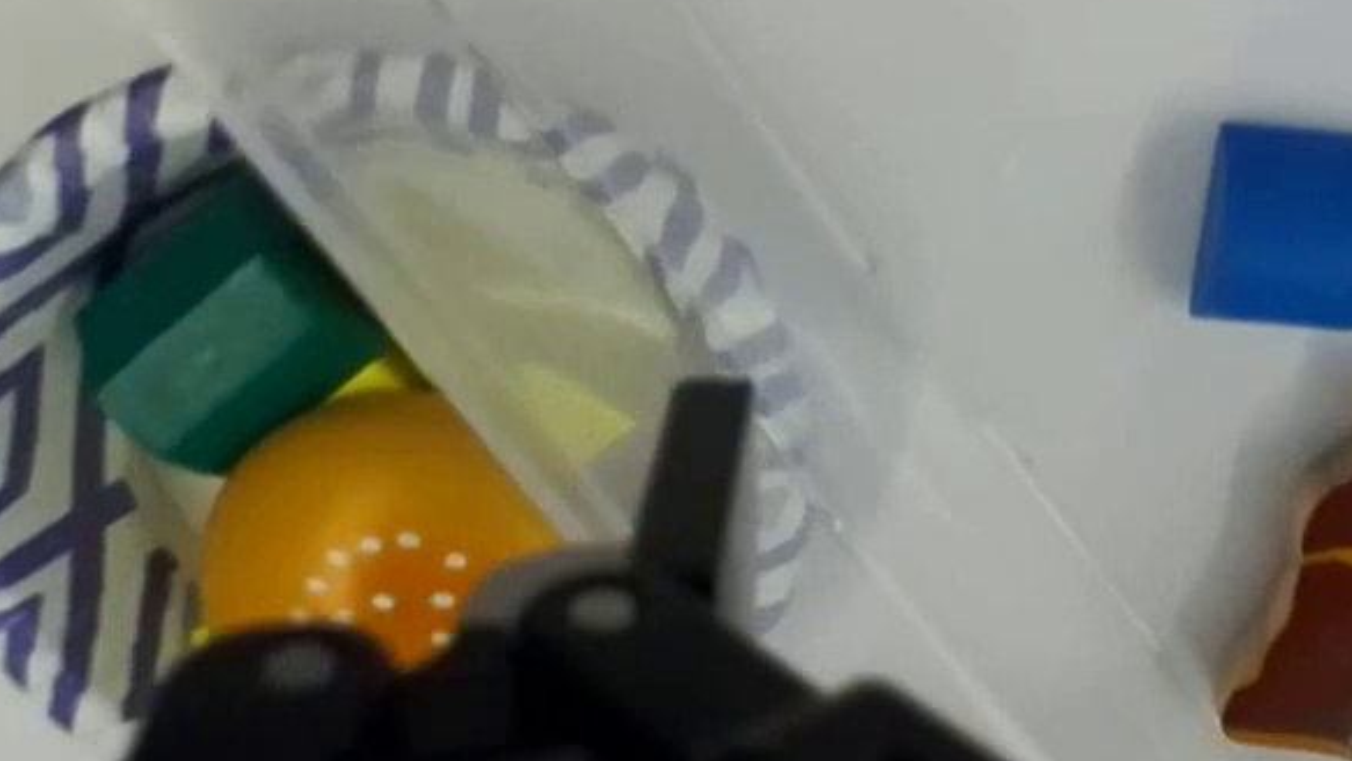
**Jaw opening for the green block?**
~1.7 inches.

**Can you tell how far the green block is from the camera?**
~10.8 inches.

